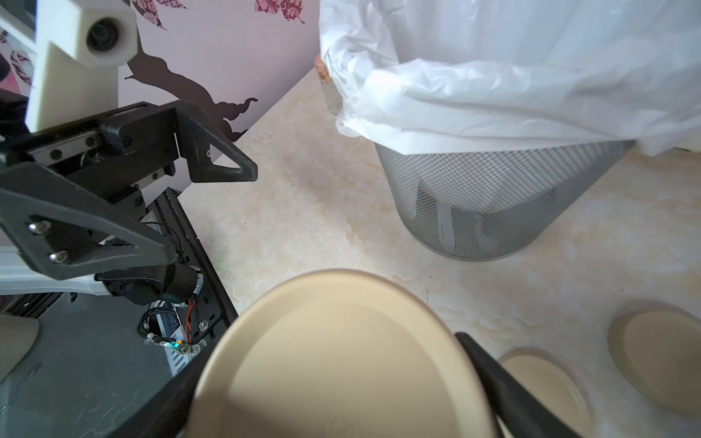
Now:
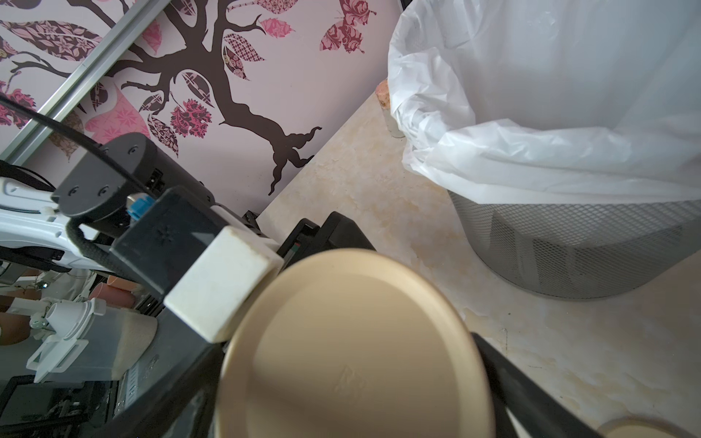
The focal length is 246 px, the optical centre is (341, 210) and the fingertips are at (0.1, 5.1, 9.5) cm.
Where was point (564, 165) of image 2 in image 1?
[477, 101]
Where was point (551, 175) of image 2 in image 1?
[466, 117]
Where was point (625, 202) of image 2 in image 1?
[523, 148]
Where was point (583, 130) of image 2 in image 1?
[493, 62]
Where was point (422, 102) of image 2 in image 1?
[352, 44]
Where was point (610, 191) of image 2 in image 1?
[512, 133]
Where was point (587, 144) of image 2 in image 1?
[496, 76]
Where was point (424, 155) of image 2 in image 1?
[354, 104]
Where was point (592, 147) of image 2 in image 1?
[500, 79]
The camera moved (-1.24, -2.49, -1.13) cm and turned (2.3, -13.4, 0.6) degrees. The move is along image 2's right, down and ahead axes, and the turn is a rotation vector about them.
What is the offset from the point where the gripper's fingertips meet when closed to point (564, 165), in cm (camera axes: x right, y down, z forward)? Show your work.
Match in image 1: (477, 101)
Lens distortion: small
With the camera's turn undone = (477, 101) rotated by (-2.3, 13.4, -0.6) degrees = (560, 92)
Shift in y = 92 - 165 = -73 px
Pixels from centre = 92 - 210 = -118 px
Depth = (focal length * move down - pixels from centre * move ahead) / shift = (246 * (-2.49) - (-118) * (-1.13)) / (-73) = (-612.54 - 133.34) / (-73) = -745.88 / (-73) = 10.2 cm
Right of the camera ~ 9.3 cm
Down from the camera ~ -1.7 cm
Offset = (right, down, depth) - fingertips = (9.3, -1.7, 10.2) - (0.1, 5.1, 9.5) = (9.2, -6.8, 0.7) cm
Between the fingers? no
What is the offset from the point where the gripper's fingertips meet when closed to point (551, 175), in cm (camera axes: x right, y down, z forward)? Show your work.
Match in image 1: (466, 117)
Lens distortion: small
With the camera's turn undone = (466, 117) rotated by (-2.3, 13.4, -0.6) degrees = (546, 112)
Shift in y = 112 - 175 = -63 px
Pixels from centre = 112 - 210 = -98 px
Depth = (focal length * move down - pixels from centre * move ahead) / shift = (246 * (-2.49) - (-98) * (-1.13)) / (-63) = (-612.54 - 110.74) / (-63) = -723.28 / (-63) = 11.5 cm
Right of the camera ~ 9.9 cm
Down from the camera ~ -1.5 cm
Offset = (right, down, depth) - fingertips = (9.9, -1.5, 11.5) - (0.1, 5.1, 9.5) = (9.8, -6.6, 2.0) cm
Between the fingers? no
